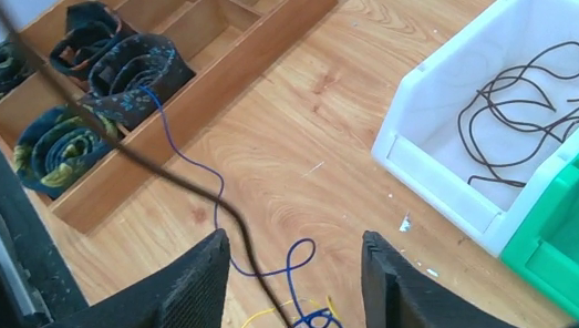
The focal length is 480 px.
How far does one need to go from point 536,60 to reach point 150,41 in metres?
0.342

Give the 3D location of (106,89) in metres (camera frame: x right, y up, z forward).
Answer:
(-0.171, 0.070, 0.458)

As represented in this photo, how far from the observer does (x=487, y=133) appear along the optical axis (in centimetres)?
37.6

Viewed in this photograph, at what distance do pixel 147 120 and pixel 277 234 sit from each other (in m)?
0.152

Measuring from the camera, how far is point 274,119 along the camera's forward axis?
0.450 m

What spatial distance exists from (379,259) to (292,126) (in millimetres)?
331

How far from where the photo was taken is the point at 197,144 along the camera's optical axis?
459 mm

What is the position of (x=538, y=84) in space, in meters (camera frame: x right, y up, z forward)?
(0.208, 0.066, 0.387)

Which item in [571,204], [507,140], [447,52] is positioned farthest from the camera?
[507,140]

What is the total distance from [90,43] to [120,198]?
174mm

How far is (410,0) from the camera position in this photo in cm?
48.9

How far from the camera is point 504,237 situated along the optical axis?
0.291 metres

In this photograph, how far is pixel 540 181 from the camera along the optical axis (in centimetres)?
26.8

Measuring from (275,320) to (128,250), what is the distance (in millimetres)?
150

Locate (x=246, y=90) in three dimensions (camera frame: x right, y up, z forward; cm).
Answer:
(-4.2, 7.3, 48.0)

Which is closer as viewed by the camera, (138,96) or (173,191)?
(138,96)

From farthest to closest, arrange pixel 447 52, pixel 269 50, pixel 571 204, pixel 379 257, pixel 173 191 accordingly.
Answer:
pixel 269 50
pixel 173 191
pixel 447 52
pixel 571 204
pixel 379 257

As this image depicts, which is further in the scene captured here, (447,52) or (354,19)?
(354,19)

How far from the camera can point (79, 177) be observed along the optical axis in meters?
0.405

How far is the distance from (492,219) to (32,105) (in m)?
0.460

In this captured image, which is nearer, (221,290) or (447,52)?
(221,290)

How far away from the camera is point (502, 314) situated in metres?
0.304

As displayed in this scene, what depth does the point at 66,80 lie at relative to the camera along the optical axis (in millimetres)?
517
